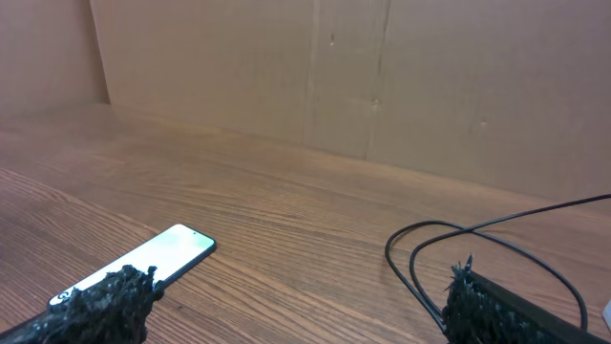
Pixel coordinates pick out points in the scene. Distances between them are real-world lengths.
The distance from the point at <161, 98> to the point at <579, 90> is 89.2 centimeters.
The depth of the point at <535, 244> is 41.5 centimeters.
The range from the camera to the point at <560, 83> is 45.3 centimeters.
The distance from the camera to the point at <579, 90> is 44.7 centimeters.
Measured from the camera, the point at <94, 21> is 86.3 centimeters away.
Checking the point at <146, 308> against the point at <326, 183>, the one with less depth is the point at <146, 308>.
